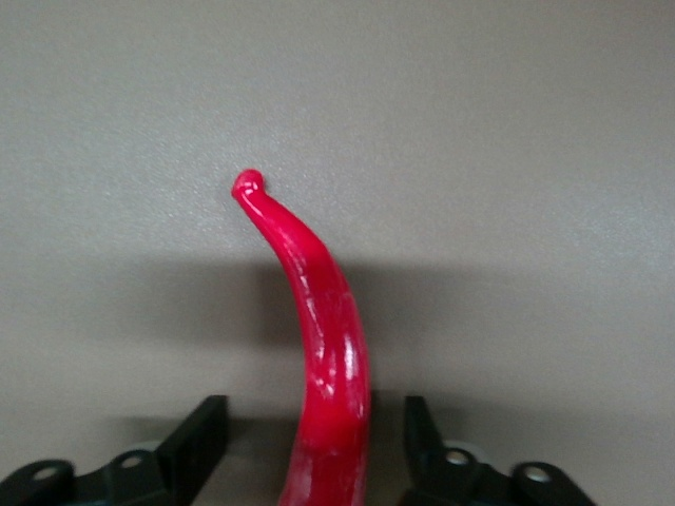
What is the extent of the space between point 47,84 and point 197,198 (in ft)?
0.203

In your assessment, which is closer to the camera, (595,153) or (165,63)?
(165,63)

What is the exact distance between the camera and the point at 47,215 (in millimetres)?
138

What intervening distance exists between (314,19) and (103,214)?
102mm

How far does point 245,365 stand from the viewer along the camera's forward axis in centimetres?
14.7

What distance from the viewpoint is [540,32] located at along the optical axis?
0.158 m

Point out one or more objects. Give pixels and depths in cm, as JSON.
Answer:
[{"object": "red chili", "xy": [322, 328], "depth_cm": 13.1}]

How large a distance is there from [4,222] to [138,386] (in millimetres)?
71

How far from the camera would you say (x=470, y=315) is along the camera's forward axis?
158 millimetres

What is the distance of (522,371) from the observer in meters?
0.161

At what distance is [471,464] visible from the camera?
0.107 metres

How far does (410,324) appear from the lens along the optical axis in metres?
0.155

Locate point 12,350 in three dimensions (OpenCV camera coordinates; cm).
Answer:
(-11.2, 3.2, 13.8)

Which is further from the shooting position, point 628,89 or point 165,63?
point 628,89

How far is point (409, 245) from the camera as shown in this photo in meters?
0.154

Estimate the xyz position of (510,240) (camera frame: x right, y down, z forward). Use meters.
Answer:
(0.066, -0.007, 0.159)

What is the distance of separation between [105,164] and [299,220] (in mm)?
70
